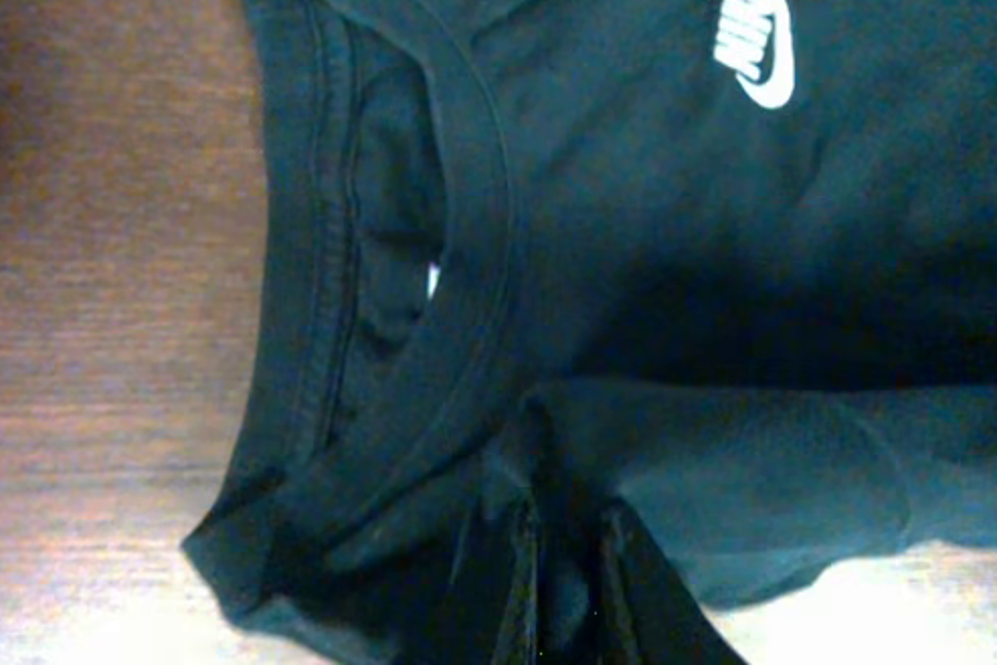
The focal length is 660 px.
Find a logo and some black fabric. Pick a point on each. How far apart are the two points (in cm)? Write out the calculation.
Logo: at (755, 29), depth ≈ 18.8 cm
Black fabric: at (803, 338), depth ≈ 19.1 cm
Difference in the image plane ≈ 9.0 cm
Depth difference = 19.1 − 18.8 = 0.3 cm
Total distance = √(difference in the image plane² + depth difference²) = √(9.0² + 0.3²) = 9.0 cm
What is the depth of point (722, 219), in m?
0.188
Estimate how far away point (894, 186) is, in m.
0.193
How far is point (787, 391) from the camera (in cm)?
18.9
